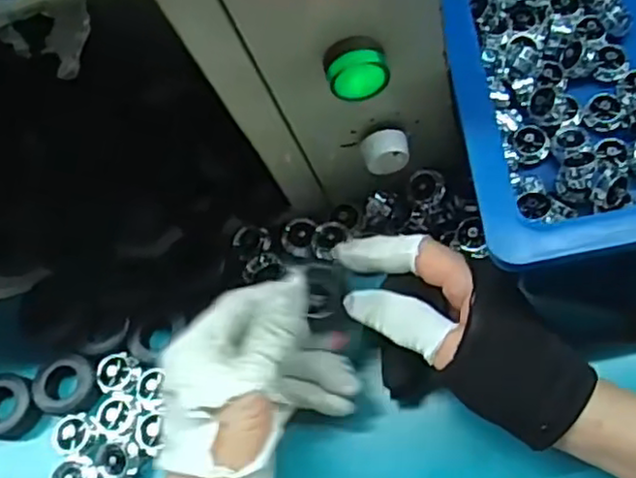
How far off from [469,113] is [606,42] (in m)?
0.164

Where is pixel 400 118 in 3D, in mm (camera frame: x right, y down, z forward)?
(44, -64, 366)

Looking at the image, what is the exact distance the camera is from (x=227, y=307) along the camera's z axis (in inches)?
14.51

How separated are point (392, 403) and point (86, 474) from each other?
6.93 inches

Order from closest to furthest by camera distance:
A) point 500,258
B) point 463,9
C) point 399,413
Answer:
point 500,258
point 463,9
point 399,413

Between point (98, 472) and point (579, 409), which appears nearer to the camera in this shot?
point (579, 409)

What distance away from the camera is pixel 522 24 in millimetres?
452

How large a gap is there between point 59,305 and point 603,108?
361 millimetres

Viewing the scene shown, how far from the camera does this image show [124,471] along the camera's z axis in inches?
15.94

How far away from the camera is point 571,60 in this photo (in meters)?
0.425

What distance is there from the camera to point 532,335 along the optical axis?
1.065 feet

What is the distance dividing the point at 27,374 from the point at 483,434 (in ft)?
0.893

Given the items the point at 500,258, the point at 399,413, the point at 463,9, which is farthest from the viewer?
the point at 399,413

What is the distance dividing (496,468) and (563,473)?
0.039 metres

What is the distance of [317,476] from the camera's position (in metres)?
0.408

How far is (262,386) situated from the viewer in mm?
338

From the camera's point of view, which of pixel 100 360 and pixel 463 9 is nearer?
pixel 463 9

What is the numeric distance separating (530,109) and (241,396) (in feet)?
0.794

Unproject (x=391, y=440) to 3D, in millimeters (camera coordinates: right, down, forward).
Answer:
(44, 119, 404)

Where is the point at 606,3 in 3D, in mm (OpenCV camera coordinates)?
(187, -153, 429)

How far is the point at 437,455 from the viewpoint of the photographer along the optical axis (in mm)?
395

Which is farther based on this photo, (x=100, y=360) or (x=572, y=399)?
(x=100, y=360)

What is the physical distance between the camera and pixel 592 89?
0.426 m
